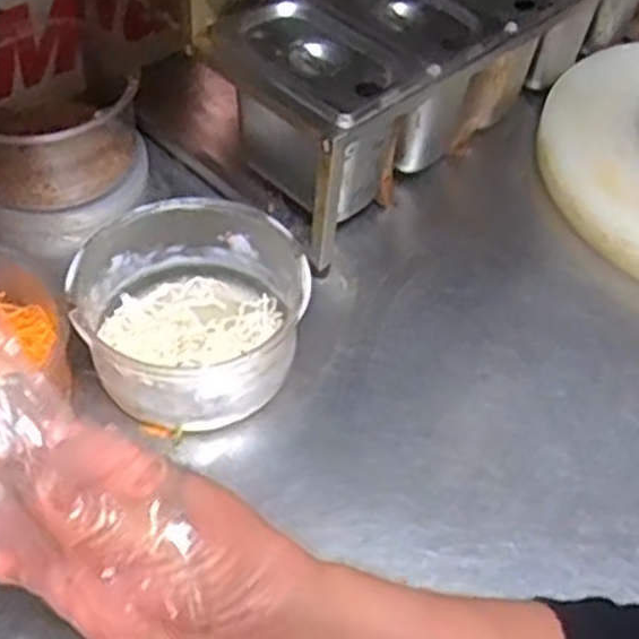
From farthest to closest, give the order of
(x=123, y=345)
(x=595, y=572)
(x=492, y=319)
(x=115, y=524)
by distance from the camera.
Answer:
(x=492, y=319), (x=123, y=345), (x=595, y=572), (x=115, y=524)

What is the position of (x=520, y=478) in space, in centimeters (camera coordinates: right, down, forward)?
(15.4, 12.2, 67.4)

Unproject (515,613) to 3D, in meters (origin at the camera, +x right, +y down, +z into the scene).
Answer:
(0.079, 0.119, 0.358)

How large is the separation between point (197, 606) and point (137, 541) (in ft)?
0.107

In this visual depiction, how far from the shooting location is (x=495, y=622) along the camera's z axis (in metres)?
0.355

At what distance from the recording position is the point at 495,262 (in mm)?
827

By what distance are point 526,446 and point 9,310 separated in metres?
0.422

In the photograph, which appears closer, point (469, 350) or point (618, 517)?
point (618, 517)

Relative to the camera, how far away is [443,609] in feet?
1.160

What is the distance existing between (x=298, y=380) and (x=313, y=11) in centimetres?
33.6

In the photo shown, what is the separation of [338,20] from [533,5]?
0.188 m

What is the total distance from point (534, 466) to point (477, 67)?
0.372m

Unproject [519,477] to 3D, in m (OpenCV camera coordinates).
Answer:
(0.154, 0.121, 0.674)

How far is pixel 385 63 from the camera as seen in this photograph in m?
0.735

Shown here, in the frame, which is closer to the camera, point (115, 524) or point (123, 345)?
point (115, 524)

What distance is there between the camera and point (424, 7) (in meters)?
0.811

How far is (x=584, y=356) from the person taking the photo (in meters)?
0.761

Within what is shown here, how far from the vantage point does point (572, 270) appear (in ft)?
2.748

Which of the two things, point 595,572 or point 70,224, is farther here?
point 70,224

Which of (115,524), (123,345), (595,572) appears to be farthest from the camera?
(123,345)

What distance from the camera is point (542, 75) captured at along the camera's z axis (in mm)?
953

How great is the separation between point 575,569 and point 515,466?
0.284ft

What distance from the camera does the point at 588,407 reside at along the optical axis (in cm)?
72.0
